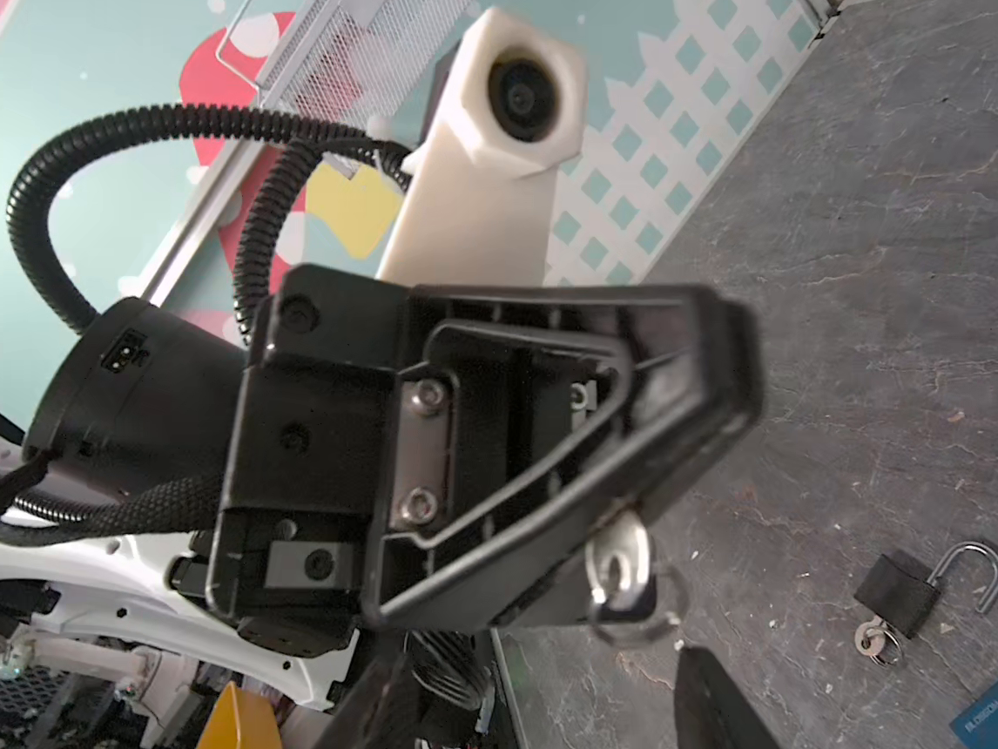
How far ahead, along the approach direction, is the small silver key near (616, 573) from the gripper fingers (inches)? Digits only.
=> 0.3
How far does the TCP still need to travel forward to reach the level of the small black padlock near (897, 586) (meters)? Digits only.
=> 0.161
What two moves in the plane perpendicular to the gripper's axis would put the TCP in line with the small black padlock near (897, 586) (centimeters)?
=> right: 18.8 and down: 15.2
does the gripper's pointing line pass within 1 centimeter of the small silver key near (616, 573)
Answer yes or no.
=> No.
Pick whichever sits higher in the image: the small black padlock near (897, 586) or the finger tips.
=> The small black padlock near (897, 586).
